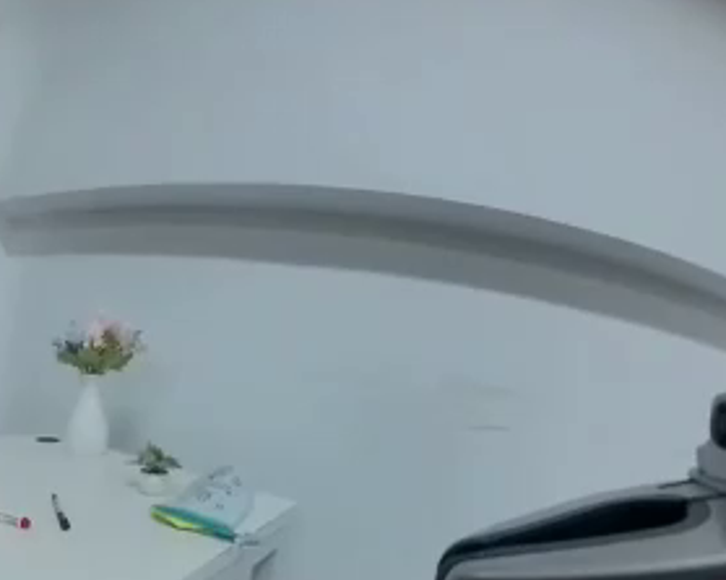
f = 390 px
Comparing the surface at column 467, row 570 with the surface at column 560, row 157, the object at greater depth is the surface at column 560, row 157.
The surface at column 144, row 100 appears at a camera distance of 1080 mm.
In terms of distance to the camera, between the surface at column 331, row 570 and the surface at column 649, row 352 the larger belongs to the surface at column 649, row 352.
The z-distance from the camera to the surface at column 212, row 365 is 1024 mm.
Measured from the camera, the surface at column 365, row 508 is 911 mm away.
